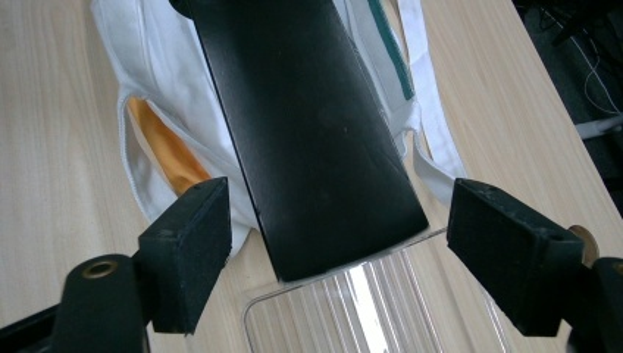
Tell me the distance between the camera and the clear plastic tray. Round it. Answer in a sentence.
The distance between the camera and the clear plastic tray comes out to 27 centimeters.
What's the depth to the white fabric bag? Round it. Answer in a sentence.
Seen from the camera, the white fabric bag lies at a depth of 24 centimeters.
